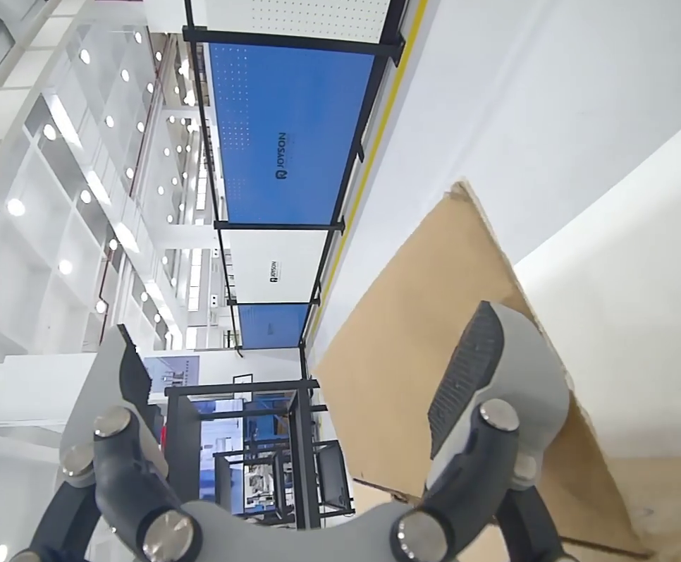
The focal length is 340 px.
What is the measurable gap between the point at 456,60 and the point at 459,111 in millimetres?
231

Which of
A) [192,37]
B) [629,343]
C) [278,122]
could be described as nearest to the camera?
[629,343]

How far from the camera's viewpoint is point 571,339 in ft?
0.937

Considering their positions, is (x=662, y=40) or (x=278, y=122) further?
(x=278, y=122)

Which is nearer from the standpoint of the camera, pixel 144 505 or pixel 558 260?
pixel 144 505

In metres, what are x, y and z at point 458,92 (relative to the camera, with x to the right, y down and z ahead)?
(0.516, -0.806, 1.526)

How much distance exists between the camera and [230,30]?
1752 mm

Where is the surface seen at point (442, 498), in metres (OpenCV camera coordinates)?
(0.020, 0.043, 0.066)

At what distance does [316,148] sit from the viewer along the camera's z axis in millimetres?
2506

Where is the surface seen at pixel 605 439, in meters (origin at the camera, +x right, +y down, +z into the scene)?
(0.196, 0.119, 0.253)

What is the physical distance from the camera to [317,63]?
1.995m

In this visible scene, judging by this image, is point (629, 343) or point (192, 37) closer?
point (629, 343)

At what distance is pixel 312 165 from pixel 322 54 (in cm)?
80.3

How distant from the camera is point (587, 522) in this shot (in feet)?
0.396

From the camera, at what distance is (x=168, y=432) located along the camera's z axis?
29.84 inches

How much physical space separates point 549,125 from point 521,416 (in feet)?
4.194

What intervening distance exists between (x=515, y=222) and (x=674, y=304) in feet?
3.722

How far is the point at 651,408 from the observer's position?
0.734 feet

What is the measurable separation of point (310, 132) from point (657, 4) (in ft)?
6.270

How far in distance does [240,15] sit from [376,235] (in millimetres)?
1547

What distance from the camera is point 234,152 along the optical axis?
2392mm

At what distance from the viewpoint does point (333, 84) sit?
83.60 inches

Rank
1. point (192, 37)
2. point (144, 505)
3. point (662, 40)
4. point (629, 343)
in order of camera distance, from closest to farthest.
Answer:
point (144, 505), point (629, 343), point (662, 40), point (192, 37)
